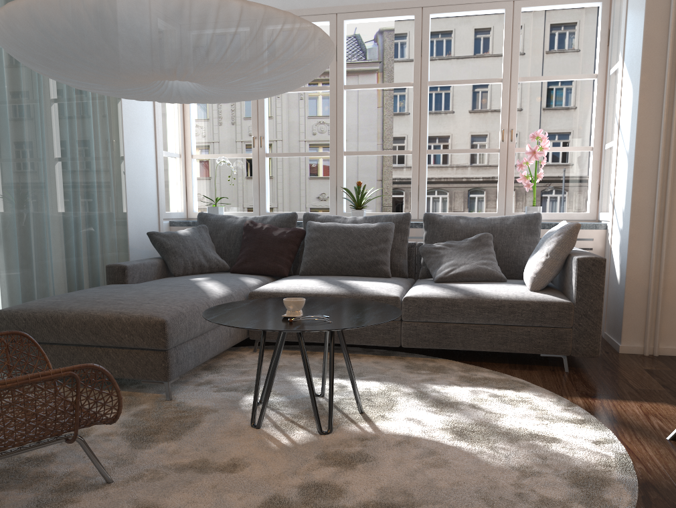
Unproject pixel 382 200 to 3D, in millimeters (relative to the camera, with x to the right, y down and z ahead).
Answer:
(4476, -5312, 60100)

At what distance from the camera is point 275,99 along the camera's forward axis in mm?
62988

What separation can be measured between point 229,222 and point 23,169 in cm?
155

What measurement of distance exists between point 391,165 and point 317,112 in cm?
961

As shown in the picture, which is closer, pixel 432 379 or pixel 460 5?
pixel 432 379

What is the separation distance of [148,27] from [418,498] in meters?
1.84

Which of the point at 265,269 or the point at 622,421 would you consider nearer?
the point at 622,421

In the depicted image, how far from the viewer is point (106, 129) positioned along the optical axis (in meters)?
4.20

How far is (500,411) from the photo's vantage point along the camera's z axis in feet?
8.50

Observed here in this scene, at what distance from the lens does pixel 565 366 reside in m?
3.30

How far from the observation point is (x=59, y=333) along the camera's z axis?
2.83m

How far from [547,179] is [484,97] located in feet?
31.9

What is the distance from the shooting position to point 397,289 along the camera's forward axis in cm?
365

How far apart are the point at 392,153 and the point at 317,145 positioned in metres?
58.1

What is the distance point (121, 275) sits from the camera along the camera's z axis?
380 cm

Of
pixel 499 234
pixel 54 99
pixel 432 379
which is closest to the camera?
pixel 432 379

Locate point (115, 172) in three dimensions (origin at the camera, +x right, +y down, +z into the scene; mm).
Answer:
(-1598, -580, 4306)

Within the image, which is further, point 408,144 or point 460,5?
point 408,144

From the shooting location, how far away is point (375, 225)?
168 inches

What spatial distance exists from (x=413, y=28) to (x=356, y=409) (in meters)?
60.8

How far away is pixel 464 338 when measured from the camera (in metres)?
3.38

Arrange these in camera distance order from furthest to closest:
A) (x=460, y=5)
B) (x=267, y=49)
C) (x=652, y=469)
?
1. (x=460, y=5)
2. (x=267, y=49)
3. (x=652, y=469)

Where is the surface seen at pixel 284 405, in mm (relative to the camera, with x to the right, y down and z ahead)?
(-249, 695, 2685)
